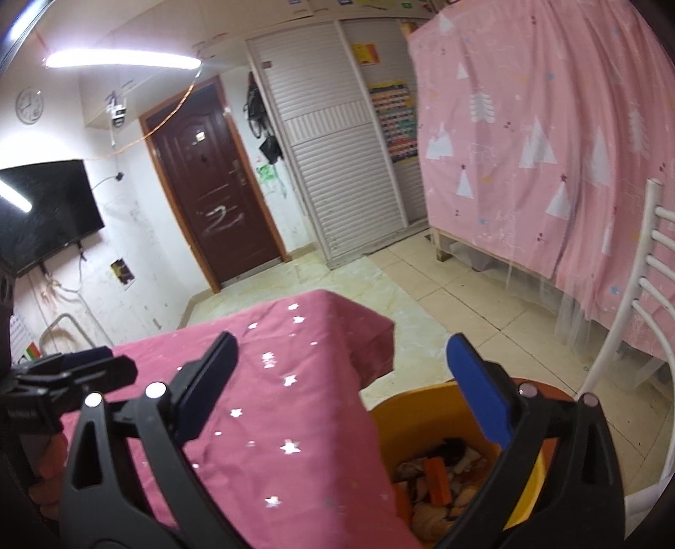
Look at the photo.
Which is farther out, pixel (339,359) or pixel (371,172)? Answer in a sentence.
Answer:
Comparing how far pixel (339,359) and pixel (371,172) are from the camera, the farther is pixel (371,172).
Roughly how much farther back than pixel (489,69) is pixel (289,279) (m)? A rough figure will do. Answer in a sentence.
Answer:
With pixel (489,69) set to zero depth, pixel (289,279) sits at 1.5 m.
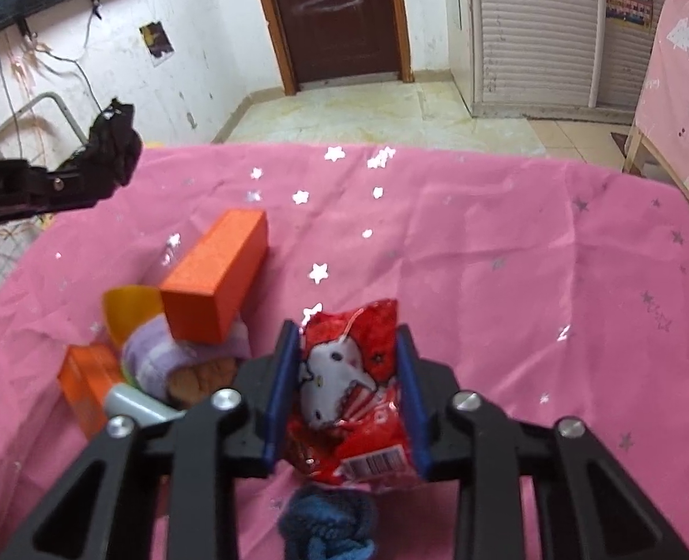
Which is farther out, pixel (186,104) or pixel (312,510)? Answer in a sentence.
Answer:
Comparing how far pixel (186,104) and pixel (312,510) are from the camera, the farther is pixel (186,104).
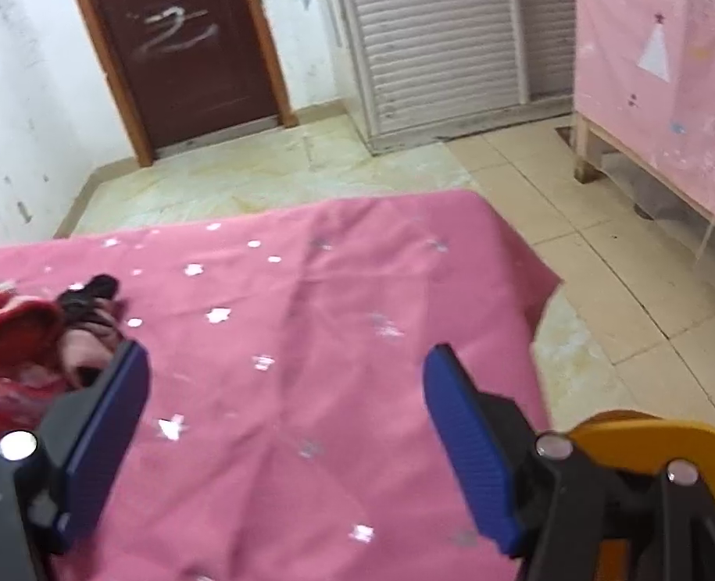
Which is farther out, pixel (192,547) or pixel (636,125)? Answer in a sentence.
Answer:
Comparing how far pixel (192,547) and pixel (636,125) are from the camera, the farther is pixel (636,125).
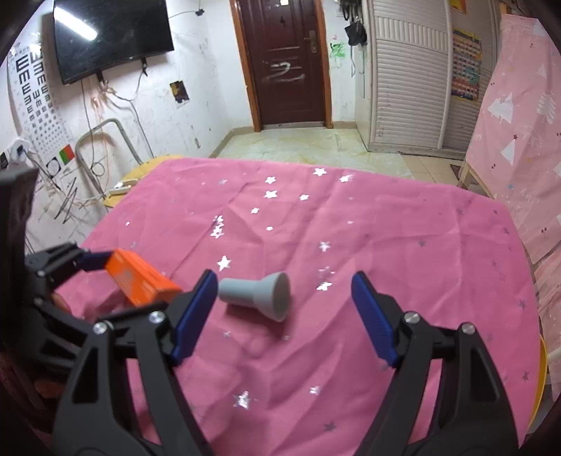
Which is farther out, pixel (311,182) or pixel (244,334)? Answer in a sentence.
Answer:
Comparing how far pixel (311,182) and pixel (244,334) are from the camera, the farther is pixel (311,182).
